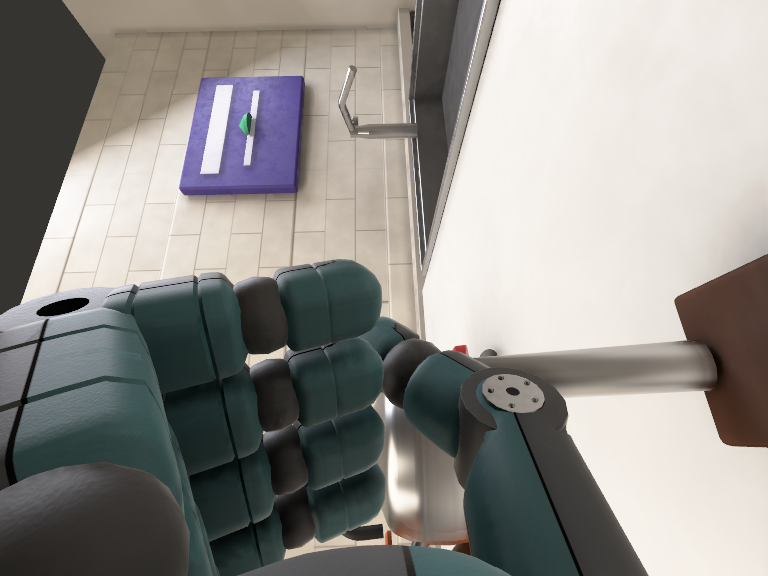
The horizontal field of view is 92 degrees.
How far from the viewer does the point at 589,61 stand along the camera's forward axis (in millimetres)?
270

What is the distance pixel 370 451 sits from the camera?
13.2 cm

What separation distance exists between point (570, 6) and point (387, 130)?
1.146 m

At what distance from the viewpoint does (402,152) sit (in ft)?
5.620

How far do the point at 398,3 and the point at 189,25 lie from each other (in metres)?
1.117

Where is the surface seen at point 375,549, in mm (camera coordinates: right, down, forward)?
(-1, 27, 39)

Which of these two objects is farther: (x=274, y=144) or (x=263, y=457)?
(x=274, y=144)

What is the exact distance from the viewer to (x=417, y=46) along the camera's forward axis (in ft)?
4.250

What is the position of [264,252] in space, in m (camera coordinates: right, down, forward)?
(-0.490, -0.145, 1.522)

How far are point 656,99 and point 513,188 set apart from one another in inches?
8.65

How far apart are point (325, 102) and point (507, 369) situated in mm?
1969

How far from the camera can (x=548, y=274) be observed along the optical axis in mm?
344

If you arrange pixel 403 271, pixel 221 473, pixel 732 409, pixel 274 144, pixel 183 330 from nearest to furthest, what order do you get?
pixel 183 330 < pixel 221 473 < pixel 732 409 < pixel 403 271 < pixel 274 144

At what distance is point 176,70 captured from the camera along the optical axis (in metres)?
1.905

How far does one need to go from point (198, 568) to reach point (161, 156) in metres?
2.019

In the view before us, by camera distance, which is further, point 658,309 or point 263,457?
point 658,309

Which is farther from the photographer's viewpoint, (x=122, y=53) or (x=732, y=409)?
(x=122, y=53)

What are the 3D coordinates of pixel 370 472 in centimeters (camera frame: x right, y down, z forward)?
(-0.5, 7.3, 14.6)

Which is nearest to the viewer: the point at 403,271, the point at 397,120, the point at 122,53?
the point at 403,271

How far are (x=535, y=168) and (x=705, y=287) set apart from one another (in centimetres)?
25.1

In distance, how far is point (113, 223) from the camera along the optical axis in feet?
5.156

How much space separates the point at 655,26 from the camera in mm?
206

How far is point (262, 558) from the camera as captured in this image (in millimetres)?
126
